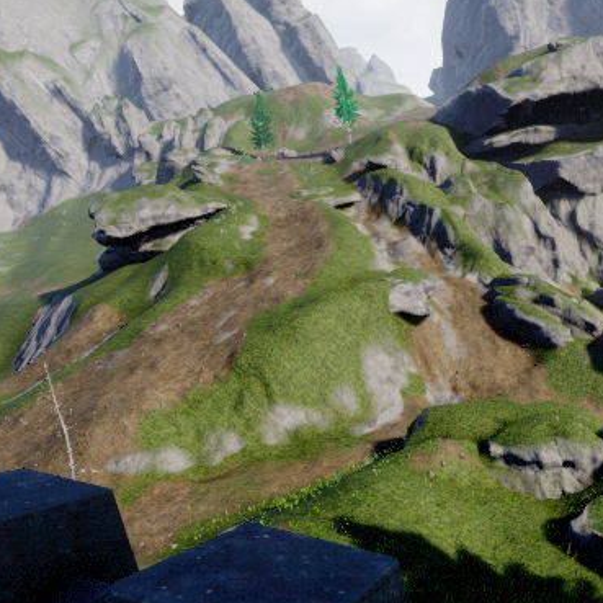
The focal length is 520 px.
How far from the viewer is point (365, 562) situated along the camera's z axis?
11.7ft

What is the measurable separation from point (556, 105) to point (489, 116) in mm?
8593

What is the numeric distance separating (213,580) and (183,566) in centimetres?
31

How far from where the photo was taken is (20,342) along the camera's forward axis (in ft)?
210

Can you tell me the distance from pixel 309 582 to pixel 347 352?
1212 inches

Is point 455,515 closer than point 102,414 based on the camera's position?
Yes

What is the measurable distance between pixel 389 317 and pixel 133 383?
16.8m

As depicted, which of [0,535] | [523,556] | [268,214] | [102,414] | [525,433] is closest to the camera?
[0,535]

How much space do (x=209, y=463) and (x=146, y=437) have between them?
3.69m

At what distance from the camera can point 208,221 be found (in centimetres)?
5412

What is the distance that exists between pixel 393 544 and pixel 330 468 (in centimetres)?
1060

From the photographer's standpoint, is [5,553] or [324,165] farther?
[324,165]

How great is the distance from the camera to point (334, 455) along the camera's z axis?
2863cm

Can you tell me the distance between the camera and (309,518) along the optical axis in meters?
19.0

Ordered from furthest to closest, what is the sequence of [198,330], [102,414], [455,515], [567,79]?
[567,79], [198,330], [102,414], [455,515]

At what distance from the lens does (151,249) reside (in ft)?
187

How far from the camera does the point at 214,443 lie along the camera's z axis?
29.9 metres

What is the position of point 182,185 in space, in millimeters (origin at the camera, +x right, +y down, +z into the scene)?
(-14958, -15042, 70965)

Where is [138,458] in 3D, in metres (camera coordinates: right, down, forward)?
(-8.26, 8.16, 28.68)

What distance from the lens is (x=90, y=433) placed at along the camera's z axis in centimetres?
2969

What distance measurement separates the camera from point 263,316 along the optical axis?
1428 inches

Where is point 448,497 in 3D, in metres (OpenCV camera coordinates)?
(6.00, 7.95, 20.48)
